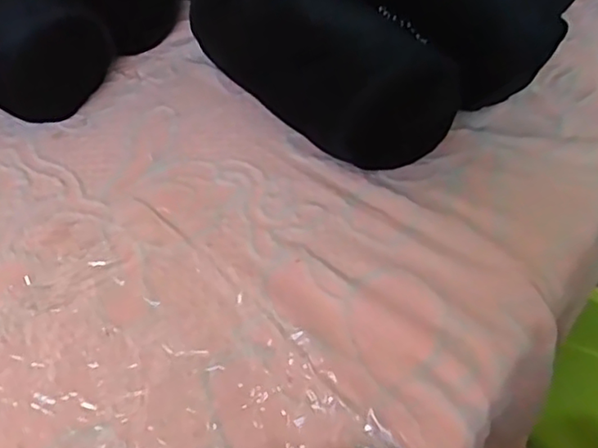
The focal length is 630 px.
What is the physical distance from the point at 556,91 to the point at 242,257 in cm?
37.2

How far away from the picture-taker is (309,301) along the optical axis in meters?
0.432

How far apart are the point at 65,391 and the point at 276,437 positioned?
11.9cm

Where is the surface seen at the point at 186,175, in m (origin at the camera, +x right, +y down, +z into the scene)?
(-0.096, -0.041, 0.519)

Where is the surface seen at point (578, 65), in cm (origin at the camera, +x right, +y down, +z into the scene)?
(28.6, -16.4, 65.2)

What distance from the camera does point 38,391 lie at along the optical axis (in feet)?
1.119

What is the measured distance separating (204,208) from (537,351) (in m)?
0.259

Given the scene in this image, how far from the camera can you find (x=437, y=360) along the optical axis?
1.316 ft

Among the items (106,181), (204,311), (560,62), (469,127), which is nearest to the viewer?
(204,311)

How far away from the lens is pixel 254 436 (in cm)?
35.6

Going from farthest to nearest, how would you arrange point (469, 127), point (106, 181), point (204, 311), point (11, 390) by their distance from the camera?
point (469, 127) > point (106, 181) > point (204, 311) > point (11, 390)

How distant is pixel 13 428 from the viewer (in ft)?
1.080

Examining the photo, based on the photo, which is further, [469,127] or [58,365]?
[469,127]

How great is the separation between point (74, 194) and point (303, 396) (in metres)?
0.257

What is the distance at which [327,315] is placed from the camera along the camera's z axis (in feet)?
1.391

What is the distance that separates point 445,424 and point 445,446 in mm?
13

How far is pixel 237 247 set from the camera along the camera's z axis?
1.528ft

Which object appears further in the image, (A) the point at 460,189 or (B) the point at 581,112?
(B) the point at 581,112

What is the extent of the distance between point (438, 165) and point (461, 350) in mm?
185

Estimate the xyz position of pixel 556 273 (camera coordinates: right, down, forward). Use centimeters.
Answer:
(18.1, 3.4, 45.8)

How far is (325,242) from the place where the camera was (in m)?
0.470

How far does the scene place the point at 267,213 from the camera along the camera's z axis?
49.3cm

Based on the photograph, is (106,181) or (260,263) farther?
(106,181)
